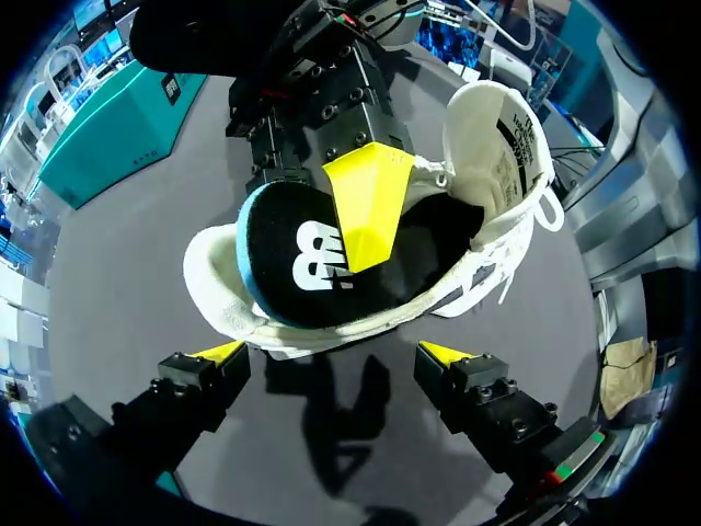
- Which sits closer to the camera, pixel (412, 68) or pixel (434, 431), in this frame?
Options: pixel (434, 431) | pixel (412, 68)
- pixel (434, 431)
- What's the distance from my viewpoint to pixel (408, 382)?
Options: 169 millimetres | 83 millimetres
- 169 millimetres
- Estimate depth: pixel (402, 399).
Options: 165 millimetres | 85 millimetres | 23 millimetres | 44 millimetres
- 165 millimetres
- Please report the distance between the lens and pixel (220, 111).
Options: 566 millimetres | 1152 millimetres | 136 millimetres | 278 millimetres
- 278 millimetres
